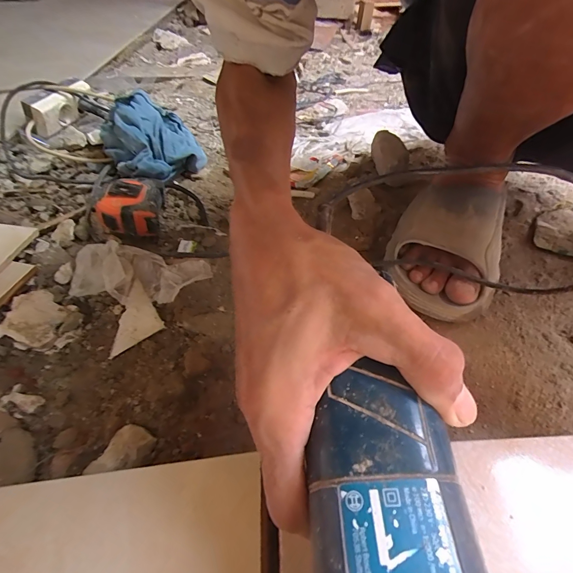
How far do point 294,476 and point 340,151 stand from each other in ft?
1.966

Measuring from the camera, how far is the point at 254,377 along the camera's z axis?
0.485 ft

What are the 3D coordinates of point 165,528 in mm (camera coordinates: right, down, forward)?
(-72, 144, 201)

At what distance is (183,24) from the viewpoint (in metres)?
1.343

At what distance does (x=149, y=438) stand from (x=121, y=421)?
0.102ft

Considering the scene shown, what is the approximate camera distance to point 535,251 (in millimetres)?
429

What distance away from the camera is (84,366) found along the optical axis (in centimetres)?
33.6

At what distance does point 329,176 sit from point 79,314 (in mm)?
423

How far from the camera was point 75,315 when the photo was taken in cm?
35.7

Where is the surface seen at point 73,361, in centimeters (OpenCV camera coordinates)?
(-21.2, 7.5, 33.7)

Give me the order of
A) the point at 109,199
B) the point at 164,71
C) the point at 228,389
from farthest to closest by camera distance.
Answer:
the point at 164,71 > the point at 109,199 > the point at 228,389

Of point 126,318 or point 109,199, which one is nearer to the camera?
point 126,318

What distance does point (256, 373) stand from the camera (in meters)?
0.148

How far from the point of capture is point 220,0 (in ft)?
0.849

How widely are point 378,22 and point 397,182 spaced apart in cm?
118.2

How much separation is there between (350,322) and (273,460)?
0.219 feet

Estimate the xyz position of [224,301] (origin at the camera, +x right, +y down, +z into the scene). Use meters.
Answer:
(-0.074, 0.017, 0.402)

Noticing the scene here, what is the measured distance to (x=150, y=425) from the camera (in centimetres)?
29.7

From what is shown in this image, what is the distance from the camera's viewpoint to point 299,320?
147 mm

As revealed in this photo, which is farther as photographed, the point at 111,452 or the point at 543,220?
the point at 543,220

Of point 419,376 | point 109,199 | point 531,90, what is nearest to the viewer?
point 419,376

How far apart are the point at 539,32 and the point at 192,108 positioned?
2.598ft

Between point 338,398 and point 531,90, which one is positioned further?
point 531,90
